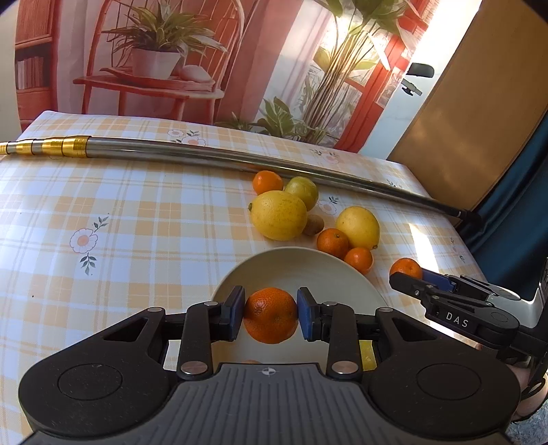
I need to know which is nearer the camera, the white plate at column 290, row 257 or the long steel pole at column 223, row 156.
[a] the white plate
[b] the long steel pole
[a] the white plate
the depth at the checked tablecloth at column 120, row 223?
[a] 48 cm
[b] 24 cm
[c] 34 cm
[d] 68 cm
[b] 24 cm
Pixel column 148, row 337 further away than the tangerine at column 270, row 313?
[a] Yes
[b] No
[b] No
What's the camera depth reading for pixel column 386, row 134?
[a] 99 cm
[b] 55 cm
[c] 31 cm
[a] 99 cm
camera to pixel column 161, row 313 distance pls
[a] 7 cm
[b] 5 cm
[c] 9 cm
[c] 9 cm
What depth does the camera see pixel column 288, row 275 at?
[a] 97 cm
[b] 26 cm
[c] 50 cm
[b] 26 cm
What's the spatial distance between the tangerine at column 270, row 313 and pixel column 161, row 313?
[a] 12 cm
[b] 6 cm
[b] 6 cm
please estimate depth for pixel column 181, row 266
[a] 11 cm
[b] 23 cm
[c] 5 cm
[b] 23 cm
